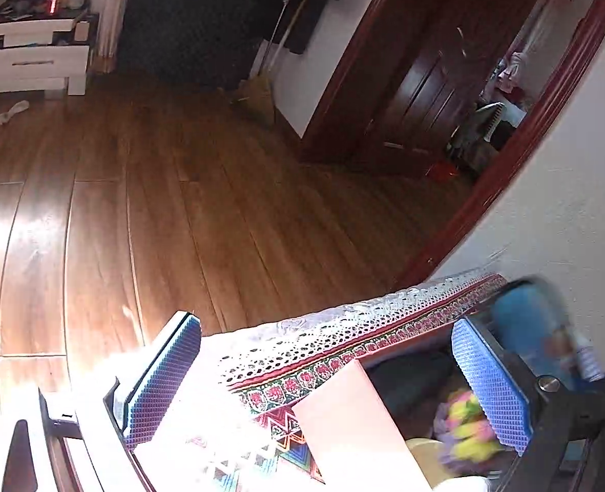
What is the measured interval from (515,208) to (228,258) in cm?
79.4

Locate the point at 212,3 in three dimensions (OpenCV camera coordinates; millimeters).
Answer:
(-519, -1298, 1296)

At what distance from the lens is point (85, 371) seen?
0.50 metres

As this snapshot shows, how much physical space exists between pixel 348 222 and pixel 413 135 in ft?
2.46

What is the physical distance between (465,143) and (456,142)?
89 mm

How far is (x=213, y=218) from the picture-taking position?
965 millimetres

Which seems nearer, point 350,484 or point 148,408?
point 148,408

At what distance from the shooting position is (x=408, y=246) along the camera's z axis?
130.5cm

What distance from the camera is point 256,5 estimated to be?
1400mm

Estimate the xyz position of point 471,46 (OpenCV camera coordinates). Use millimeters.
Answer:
(859, -1013, 1218)

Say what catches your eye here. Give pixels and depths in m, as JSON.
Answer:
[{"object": "cardboard box", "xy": [354, 421], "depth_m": 0.186}, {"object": "patterned tablecloth", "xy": [282, 421], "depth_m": 0.249}, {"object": "wooden floor", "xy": [118, 211], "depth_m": 0.821}, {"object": "broom", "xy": [262, 83], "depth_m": 1.630}]

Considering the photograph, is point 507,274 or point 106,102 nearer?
point 507,274

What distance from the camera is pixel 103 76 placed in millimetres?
1308

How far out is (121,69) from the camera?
4.473 feet

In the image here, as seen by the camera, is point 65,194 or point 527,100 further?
point 527,100

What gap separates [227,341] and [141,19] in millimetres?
1739

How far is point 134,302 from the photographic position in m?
0.67

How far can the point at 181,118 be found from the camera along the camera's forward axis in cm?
131.6
